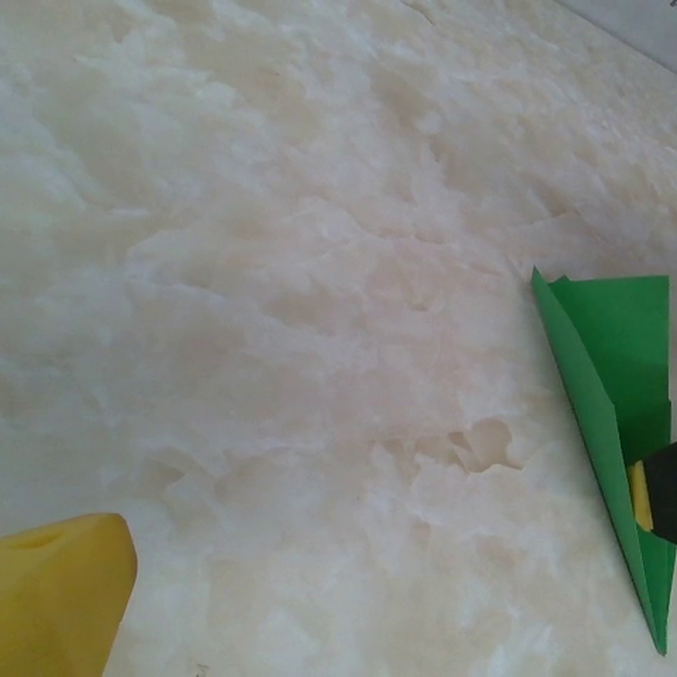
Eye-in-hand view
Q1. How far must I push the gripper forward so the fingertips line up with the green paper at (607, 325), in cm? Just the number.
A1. 21.8

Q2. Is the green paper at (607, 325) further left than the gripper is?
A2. nope

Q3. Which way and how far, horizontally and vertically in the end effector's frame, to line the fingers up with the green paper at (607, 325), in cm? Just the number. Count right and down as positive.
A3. (11.2, 5.6)

